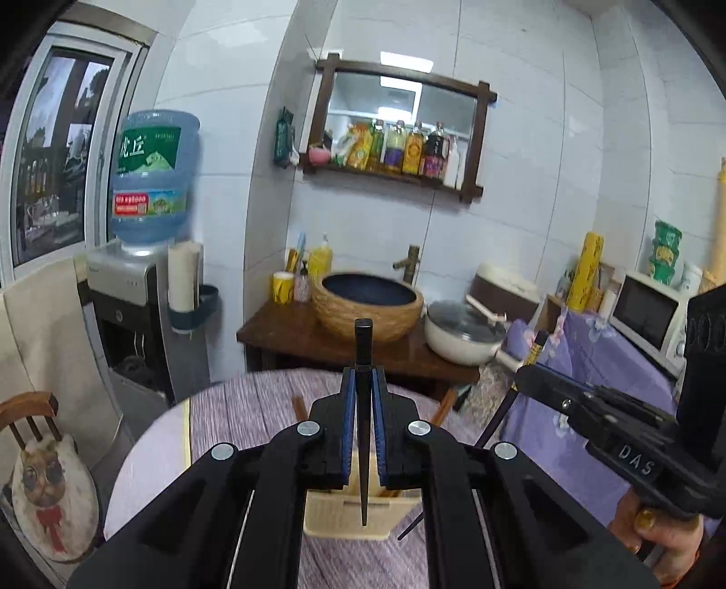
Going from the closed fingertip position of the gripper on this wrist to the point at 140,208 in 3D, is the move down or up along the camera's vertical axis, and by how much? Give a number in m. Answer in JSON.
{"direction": "up", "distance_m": 0.284}

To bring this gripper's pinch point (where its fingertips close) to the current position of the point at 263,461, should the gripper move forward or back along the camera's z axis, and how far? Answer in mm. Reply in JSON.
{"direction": "back", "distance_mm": 67}

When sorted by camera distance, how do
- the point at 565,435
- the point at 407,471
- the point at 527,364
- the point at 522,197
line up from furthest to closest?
the point at 522,197, the point at 565,435, the point at 527,364, the point at 407,471

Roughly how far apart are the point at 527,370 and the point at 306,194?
113.1 centimetres

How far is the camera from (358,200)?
3.598ft

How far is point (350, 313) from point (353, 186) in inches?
22.80

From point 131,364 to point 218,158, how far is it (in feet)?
2.50

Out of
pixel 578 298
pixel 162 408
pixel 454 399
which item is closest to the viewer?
pixel 454 399

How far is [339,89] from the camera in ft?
3.04

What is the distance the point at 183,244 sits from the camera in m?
0.62

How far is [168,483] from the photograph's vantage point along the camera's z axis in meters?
0.30

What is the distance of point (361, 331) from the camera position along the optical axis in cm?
10.9

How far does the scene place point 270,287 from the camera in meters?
1.06

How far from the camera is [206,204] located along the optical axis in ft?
2.41

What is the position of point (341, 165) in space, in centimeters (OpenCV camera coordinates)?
(-8.3, -52.5, 95.8)

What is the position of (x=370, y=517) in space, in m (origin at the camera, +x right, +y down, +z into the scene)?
(0.009, 0.269, 0.275)

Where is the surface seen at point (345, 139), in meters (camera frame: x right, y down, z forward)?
(-0.073, -0.638, 0.944)

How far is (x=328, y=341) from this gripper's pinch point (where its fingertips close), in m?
0.75

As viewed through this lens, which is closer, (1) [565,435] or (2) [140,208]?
(2) [140,208]

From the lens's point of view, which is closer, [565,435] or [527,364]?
[527,364]

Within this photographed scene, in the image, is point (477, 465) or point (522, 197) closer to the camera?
point (477, 465)

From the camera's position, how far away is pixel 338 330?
86.1cm

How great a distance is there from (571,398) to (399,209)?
3.559ft

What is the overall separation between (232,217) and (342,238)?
0.51 metres

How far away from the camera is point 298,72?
0.73 meters

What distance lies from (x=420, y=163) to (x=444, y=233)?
1.043 feet

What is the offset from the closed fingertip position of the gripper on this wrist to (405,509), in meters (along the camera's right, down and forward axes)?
(0.051, 0.213, 0.136)
